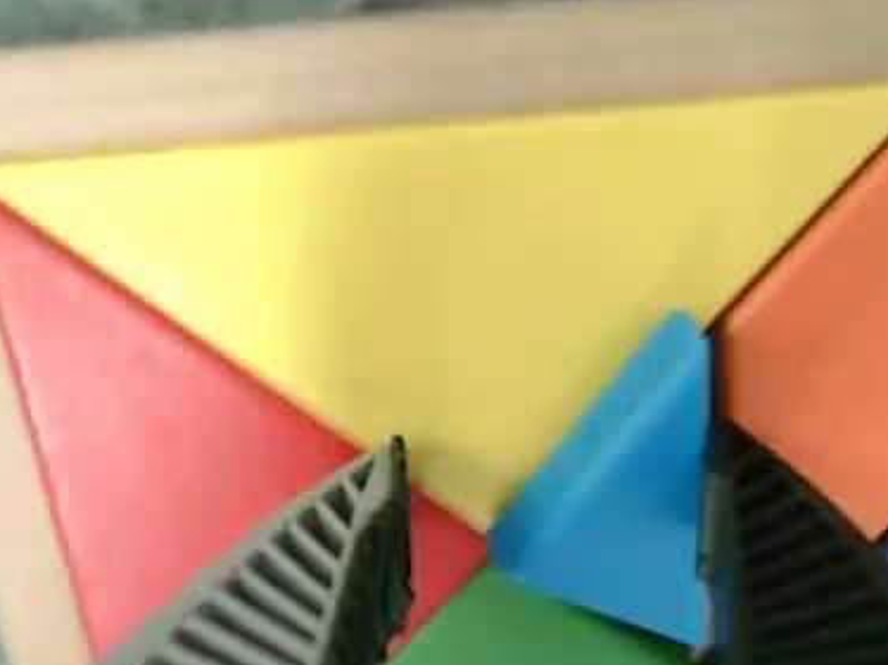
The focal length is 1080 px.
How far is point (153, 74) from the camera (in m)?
0.101
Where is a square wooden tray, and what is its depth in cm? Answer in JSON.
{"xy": [457, 41], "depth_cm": 10.1}
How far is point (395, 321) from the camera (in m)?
0.112
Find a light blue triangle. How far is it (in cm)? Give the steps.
Location: (609, 495)
Edge pixels: (529, 477), (704, 481)
Apparent size = √((704 - 529)² + (481 - 477)²) = 175 px
Physical size ≈ 1.9 cm
Distance = focal length × physical size / apparent size = 1080 × 1.9 / 175 = 11.7 cm
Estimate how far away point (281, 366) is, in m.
0.114
